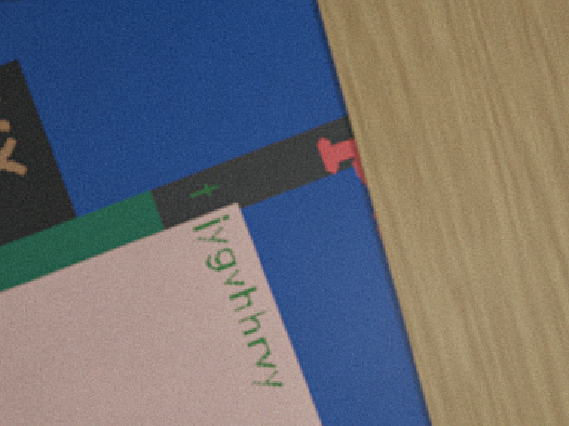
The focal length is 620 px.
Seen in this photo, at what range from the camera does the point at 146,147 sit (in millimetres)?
115

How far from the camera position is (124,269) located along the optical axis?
0.112 metres

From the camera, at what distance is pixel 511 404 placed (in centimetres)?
9.9

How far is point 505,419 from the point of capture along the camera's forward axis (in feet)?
0.325

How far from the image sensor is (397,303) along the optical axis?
10.5 cm

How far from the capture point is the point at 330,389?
0.344ft

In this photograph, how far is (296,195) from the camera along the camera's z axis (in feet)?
0.361

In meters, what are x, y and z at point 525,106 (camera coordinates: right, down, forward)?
(0.042, -0.019, 0.106)

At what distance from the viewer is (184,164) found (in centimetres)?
11.3

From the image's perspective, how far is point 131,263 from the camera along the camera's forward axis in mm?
112
